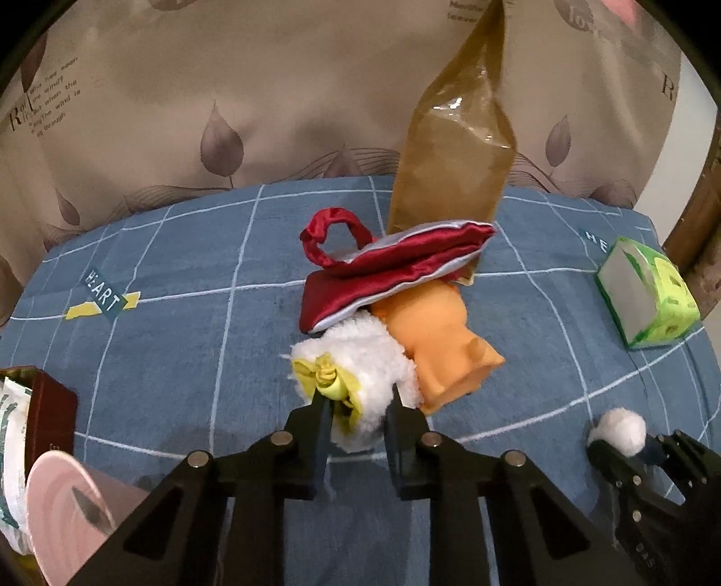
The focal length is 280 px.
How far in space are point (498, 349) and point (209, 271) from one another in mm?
232

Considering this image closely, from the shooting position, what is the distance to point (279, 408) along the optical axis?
0.482 ft

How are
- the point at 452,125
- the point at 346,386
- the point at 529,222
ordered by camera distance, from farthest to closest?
1. the point at 529,222
2. the point at 452,125
3. the point at 346,386

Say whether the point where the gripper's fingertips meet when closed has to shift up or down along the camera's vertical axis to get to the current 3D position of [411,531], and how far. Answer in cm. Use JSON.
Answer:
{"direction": "down", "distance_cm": 7.8}

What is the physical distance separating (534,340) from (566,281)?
0.308ft

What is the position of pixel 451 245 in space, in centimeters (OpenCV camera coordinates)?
(4.4, -3.0, 12.1)

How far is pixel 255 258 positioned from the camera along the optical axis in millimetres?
218

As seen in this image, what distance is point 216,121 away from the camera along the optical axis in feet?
0.731

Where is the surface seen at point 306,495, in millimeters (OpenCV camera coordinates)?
(-14, 51, 64)

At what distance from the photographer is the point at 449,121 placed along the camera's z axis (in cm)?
12.0

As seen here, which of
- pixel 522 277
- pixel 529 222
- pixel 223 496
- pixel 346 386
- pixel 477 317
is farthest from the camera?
pixel 529 222

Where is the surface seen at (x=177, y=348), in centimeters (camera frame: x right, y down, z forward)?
(-12.7, 2.7, 16.7)

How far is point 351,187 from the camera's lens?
11.14 inches

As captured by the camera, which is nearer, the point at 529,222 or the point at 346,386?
the point at 346,386

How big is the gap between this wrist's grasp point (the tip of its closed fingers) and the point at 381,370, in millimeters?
27

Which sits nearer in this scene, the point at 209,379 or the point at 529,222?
the point at 209,379

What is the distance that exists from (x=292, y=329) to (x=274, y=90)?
0.245 metres

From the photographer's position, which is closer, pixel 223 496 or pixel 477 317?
pixel 223 496

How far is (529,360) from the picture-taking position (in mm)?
164

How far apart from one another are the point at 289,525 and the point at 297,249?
0.651ft

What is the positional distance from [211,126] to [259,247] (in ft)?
0.553

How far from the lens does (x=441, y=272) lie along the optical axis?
4.93 inches

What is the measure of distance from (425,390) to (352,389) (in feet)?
0.137

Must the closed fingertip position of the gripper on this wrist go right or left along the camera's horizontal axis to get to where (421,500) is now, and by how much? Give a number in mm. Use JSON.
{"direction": "right", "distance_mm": 34}

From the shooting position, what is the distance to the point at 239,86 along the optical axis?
0.196 metres

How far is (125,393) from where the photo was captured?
0.470 feet

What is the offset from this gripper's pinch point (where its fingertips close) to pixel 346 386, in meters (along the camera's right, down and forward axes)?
(-0.003, -0.006, -0.029)
